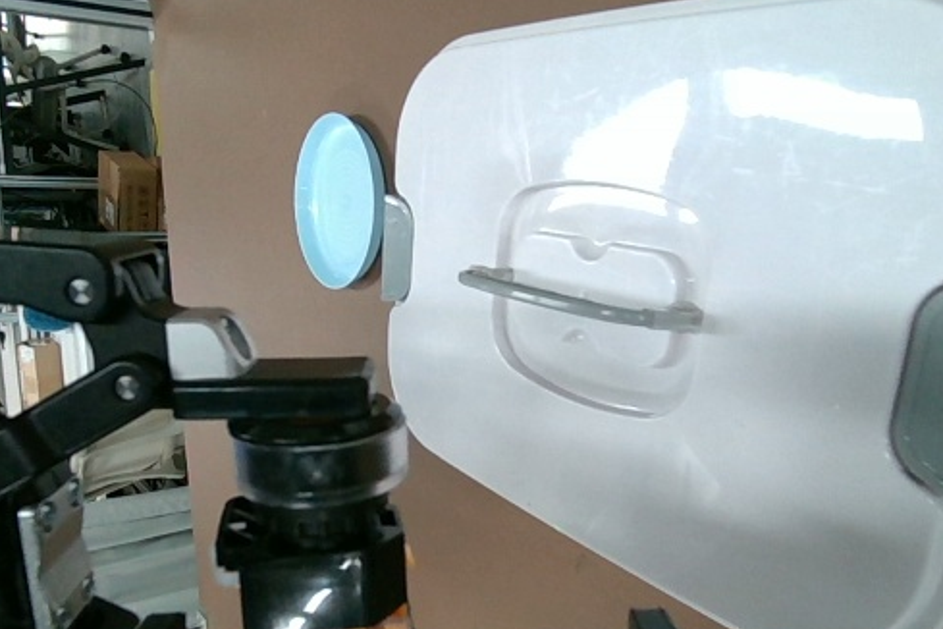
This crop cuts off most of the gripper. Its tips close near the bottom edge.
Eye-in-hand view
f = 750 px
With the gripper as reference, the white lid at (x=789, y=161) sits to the right.
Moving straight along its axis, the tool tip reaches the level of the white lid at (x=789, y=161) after 10.1 cm.
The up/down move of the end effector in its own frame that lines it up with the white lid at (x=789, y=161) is 11.4 cm up.
